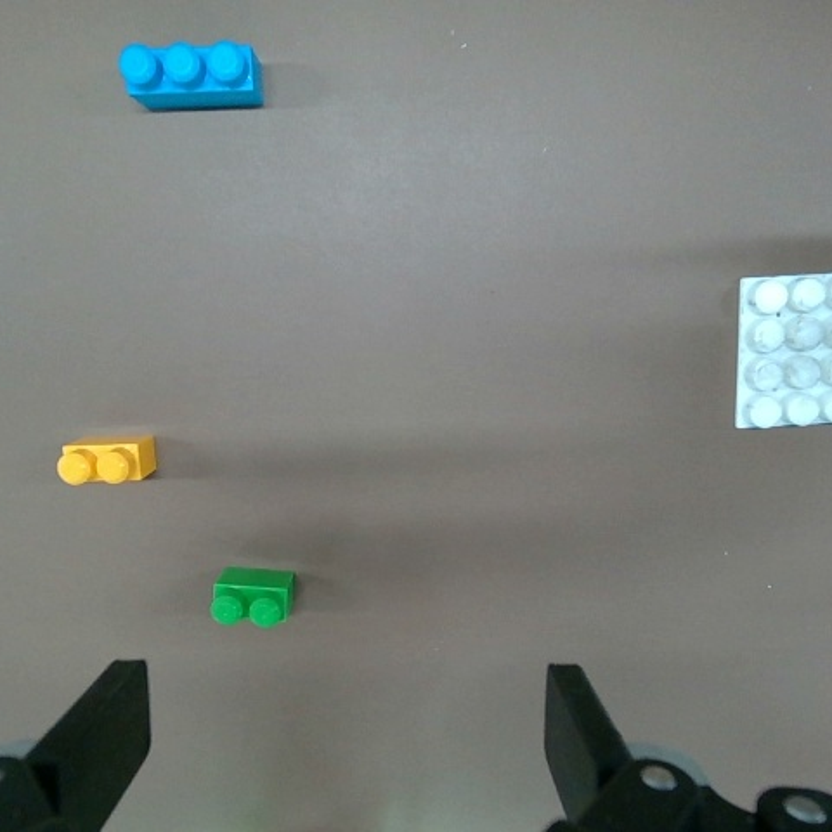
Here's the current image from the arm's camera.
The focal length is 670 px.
The green two-stud plastic brick — how long is it? Measure in cm. A rough figure will do. about 6 cm
